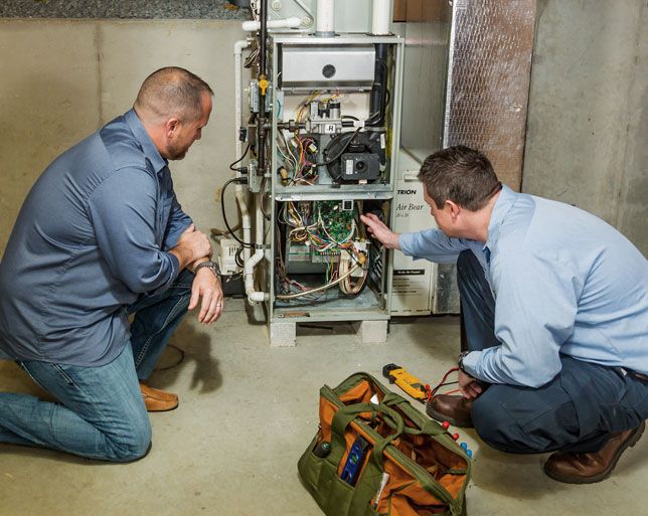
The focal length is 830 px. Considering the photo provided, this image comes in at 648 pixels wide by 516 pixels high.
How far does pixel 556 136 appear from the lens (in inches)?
146

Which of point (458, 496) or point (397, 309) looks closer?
point (458, 496)

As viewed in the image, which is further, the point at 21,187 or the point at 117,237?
the point at 21,187

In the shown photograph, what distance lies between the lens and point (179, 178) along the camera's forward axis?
12.6 ft

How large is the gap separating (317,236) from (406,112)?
2.92 ft

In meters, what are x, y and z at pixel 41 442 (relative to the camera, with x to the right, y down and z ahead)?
(-0.87, 0.57, 2.55)

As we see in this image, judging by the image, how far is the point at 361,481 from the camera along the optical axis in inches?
86.5

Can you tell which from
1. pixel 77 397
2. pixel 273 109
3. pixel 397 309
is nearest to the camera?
pixel 77 397

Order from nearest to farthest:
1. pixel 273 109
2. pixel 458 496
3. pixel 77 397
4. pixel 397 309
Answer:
pixel 458 496 → pixel 77 397 → pixel 273 109 → pixel 397 309

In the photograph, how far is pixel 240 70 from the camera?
354cm

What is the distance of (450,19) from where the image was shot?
10.6 ft

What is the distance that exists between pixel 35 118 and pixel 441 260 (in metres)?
1.92

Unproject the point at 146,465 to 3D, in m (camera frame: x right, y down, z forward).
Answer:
(-0.55, 0.64, 2.56)

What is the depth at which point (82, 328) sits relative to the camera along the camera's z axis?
249 centimetres

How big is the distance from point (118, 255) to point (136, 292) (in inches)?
7.6

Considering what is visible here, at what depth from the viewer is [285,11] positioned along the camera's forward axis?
10.6 feet

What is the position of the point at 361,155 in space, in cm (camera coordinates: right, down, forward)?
(14, -39, 317)

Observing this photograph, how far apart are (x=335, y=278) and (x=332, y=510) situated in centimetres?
137

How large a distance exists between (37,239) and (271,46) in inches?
46.3

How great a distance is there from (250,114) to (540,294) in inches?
73.8

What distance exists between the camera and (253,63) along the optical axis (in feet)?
11.2

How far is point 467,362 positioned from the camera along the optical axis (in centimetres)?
246

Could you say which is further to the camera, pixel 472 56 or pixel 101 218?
pixel 472 56
